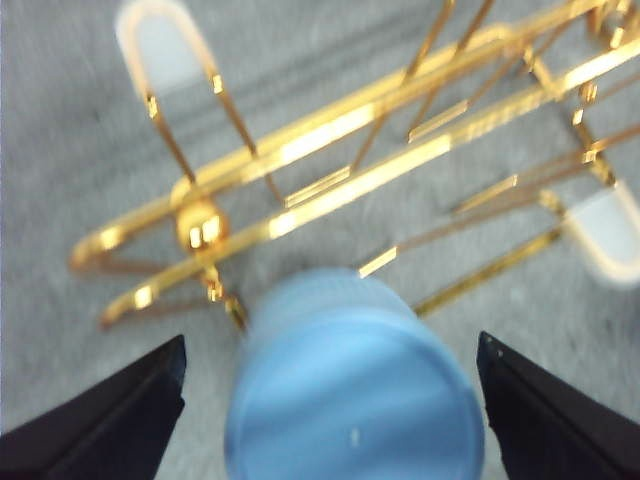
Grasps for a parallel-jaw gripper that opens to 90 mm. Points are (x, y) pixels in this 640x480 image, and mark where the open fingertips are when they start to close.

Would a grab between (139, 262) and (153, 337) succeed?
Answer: Yes

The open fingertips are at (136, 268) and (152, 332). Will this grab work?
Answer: Yes

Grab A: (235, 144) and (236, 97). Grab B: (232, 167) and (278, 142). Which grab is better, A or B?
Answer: B

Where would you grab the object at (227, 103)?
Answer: [[214, 132], [258, 109]]

